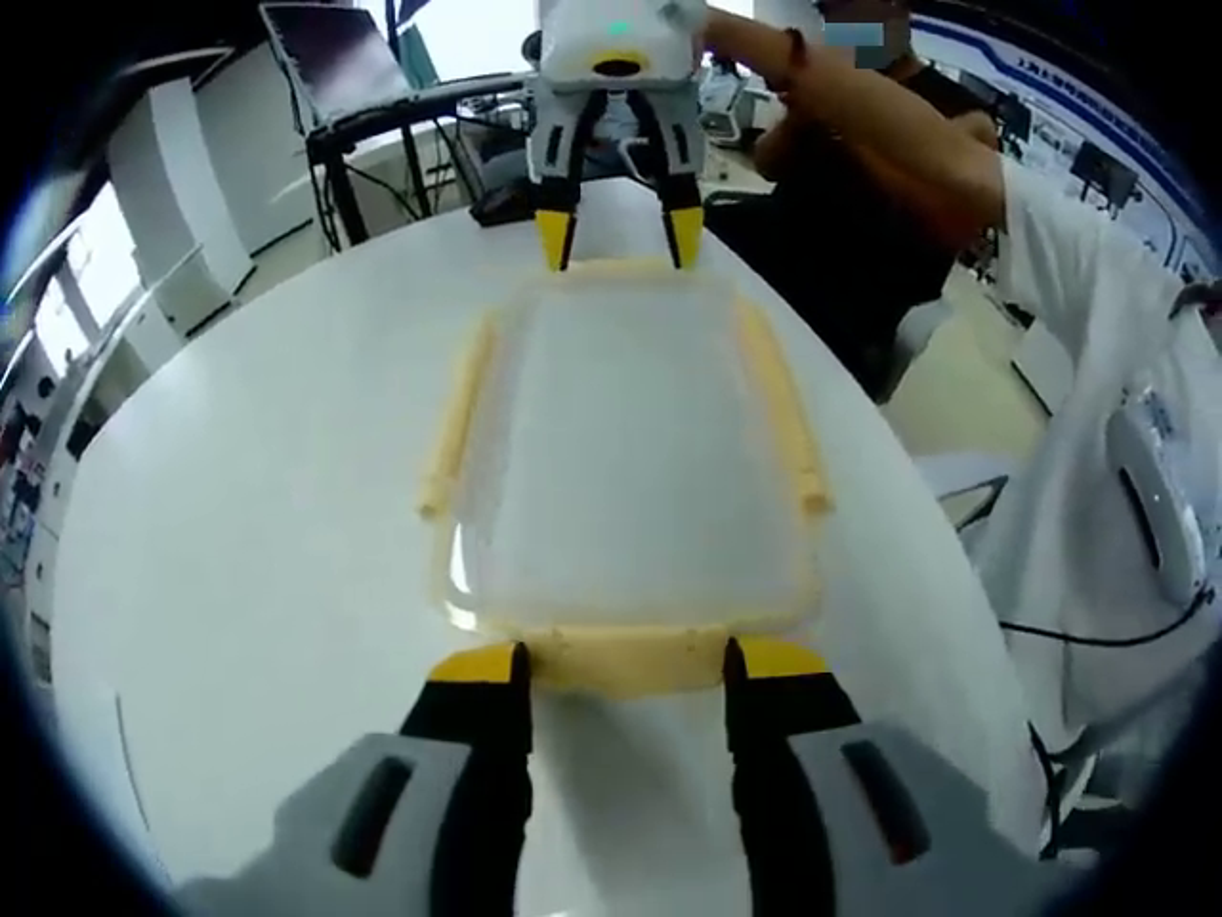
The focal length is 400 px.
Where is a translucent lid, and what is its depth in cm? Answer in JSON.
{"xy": [621, 497], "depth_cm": 15.0}
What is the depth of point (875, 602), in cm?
12.2
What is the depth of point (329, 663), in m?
0.110
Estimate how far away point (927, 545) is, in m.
0.132
